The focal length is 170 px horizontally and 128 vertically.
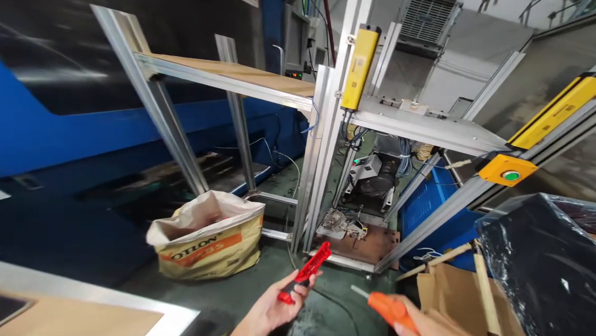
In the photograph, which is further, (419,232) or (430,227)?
(419,232)

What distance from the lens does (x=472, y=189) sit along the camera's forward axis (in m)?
0.342

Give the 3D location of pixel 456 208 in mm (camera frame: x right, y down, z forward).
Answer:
(470, 170, 396)

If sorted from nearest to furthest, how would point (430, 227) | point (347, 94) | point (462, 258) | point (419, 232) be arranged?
point (347, 94), point (430, 227), point (419, 232), point (462, 258)

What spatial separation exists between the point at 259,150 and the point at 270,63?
2.927 ft

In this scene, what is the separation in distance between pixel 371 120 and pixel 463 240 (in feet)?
3.374

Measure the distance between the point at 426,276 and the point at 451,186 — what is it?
628 mm

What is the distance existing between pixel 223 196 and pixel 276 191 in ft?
2.620

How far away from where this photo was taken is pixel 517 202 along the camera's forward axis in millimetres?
341

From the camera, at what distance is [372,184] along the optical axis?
133.5cm

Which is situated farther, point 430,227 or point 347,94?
point 430,227

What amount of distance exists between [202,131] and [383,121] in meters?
1.282

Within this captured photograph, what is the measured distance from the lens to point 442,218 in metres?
0.454

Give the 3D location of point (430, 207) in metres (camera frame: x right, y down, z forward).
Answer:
(0.815, 0.340, 0.880)

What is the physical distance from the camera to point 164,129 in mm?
775

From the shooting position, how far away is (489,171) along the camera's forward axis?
251 mm

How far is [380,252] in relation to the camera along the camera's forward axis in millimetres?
1016

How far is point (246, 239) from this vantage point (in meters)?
1.111

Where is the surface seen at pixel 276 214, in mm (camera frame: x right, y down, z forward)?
(-162, 538, 1708)

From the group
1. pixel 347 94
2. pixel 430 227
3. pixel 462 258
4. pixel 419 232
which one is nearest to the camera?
pixel 347 94

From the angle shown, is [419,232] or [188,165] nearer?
[419,232]

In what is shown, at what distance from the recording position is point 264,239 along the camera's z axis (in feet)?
4.608

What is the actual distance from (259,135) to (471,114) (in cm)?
138.8
